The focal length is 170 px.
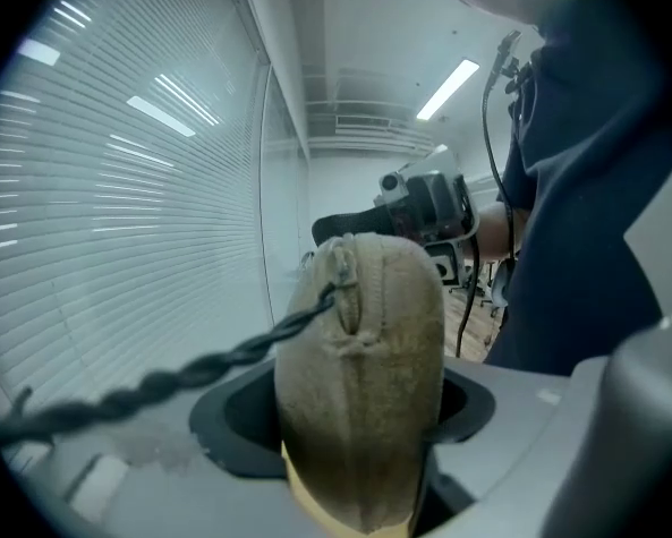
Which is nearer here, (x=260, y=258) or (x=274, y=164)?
(x=260, y=258)

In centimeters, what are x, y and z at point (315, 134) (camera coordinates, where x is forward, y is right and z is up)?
(260.3, -38.2, 243.2)

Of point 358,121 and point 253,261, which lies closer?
point 253,261

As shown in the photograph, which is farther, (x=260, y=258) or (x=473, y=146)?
(x=473, y=146)

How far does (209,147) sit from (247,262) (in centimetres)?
53.1

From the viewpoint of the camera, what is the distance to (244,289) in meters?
0.77

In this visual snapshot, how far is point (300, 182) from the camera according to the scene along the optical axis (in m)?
2.21

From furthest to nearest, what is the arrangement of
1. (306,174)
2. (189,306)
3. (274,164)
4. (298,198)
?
(306,174) > (298,198) > (274,164) > (189,306)

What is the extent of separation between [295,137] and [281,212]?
1152 millimetres

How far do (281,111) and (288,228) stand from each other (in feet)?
3.55

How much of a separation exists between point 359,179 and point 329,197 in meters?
0.73

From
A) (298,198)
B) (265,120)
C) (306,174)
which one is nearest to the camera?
(265,120)

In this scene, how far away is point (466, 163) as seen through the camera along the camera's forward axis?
2601mm

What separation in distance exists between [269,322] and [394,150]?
3.47 meters

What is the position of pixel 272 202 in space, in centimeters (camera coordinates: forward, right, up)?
(115.1, -45.9, 48.1)

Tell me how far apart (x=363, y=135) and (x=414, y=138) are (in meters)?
0.98

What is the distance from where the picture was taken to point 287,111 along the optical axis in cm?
128.4

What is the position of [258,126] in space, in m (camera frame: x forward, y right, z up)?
(0.800, -0.468, 0.853)

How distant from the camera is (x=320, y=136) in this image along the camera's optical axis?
2.58 m

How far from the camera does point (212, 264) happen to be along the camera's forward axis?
537 millimetres

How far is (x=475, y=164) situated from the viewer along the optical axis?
239.0 centimetres

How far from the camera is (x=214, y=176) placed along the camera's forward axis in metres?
0.51

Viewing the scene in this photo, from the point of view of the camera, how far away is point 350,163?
3.08 meters
